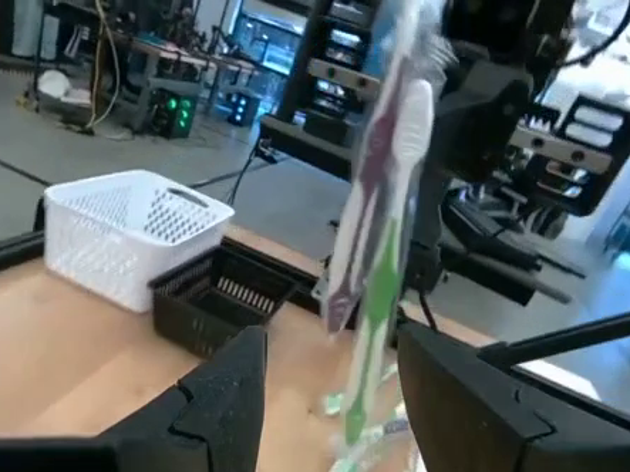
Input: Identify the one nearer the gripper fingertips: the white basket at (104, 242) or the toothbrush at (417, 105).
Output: Of the white basket and the toothbrush at (417, 105), the one the claw is nearest to is the toothbrush.
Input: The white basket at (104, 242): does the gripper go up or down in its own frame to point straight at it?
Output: For pointing at the white basket at (104, 242), the required vertical shift in gripper coordinates is down.
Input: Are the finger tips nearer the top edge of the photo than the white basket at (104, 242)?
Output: No.
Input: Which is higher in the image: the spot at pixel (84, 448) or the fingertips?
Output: The fingertips are higher in the image.
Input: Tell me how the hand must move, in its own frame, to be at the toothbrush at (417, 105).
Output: The hand-frame displacement from the fingertips to the toothbrush at (417, 105) is 42 mm right, 51 mm up and 99 mm forward.
